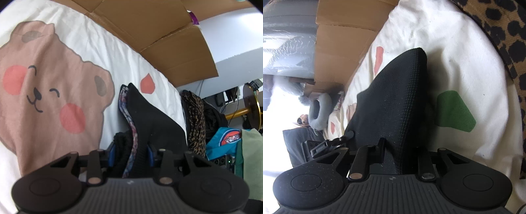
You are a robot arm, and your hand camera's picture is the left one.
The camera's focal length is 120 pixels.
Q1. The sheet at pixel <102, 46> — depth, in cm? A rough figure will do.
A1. 22 cm

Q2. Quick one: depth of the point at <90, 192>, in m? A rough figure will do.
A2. 0.05 m

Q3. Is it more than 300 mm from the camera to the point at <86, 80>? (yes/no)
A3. no

